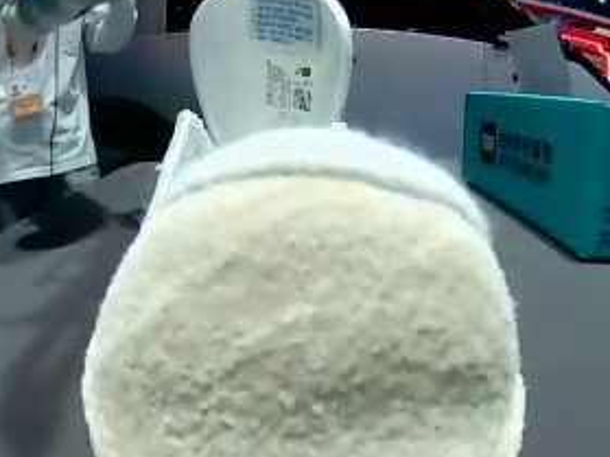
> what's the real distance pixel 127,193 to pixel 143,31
87.7 inches
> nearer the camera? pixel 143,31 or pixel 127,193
pixel 127,193
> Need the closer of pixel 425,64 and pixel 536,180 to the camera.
pixel 536,180
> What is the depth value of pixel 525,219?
18.8 inches
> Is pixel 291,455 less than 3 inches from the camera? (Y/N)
Y
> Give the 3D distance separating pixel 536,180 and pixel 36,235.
21.7 inches
